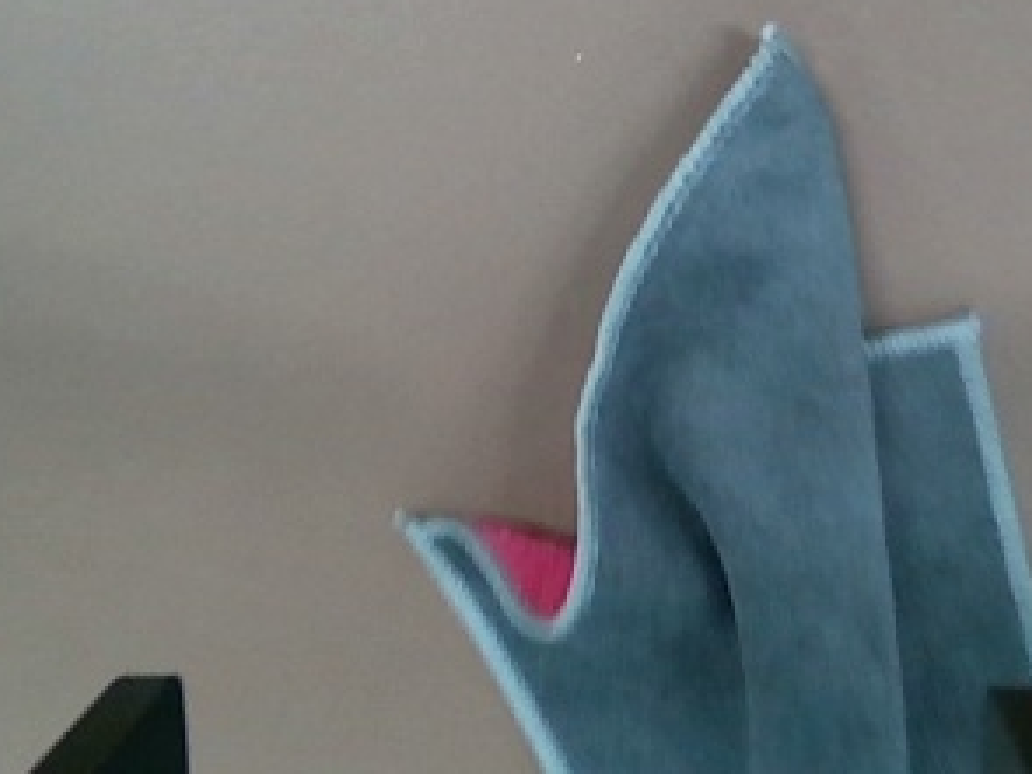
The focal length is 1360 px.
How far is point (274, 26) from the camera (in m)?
0.360
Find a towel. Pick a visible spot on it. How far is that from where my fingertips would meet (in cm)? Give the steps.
Where the fingertips would meet: at (598, 712), depth: about 16.4 cm
Towel: at (767, 635), depth: about 34.4 cm
Forward = object depth - fingertip depth = 34.4 - 16.4 = 18.0 cm
Right of the fingertips: about 3.1 cm
Down from the fingertips: about 4.6 cm
Total distance = sqrt(forward^2 + right^2 + down^2) = sqrt(18.0^2 + 3.1^2 + 4.6^2) = 18.8 cm
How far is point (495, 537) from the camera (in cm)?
37.1
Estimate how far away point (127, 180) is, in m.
0.365
